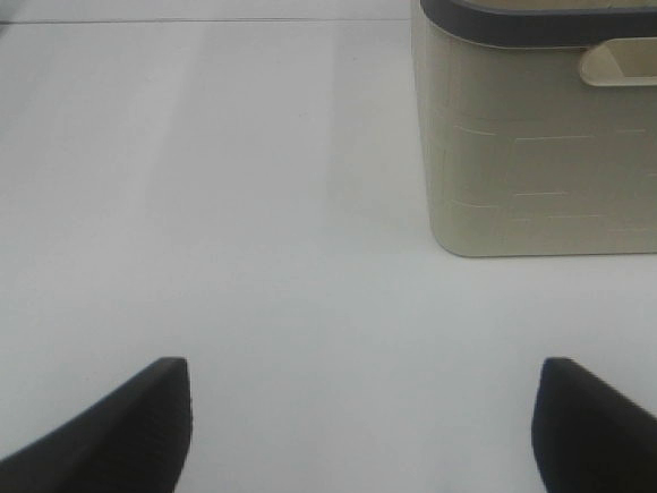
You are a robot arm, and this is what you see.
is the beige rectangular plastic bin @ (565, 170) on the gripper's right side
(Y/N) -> Y.
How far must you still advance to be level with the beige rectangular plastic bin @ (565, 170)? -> 0.222 metres from the fingertips.
